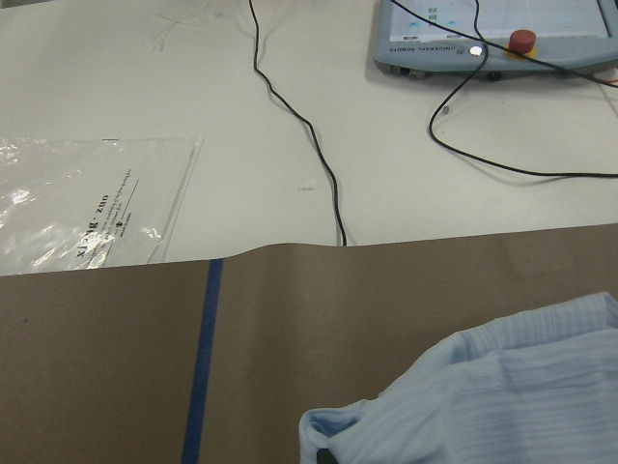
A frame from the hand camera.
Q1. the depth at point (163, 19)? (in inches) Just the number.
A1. 29.8

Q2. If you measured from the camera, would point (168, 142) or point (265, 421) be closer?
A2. point (265, 421)

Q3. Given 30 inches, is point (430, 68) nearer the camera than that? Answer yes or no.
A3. yes

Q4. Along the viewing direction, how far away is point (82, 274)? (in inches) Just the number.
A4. 13.1

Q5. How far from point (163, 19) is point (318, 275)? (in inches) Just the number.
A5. 25.5

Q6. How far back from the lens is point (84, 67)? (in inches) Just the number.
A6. 27.5

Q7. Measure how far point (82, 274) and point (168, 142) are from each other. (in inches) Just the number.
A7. 10.9

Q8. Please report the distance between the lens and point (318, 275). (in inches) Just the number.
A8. 12.0

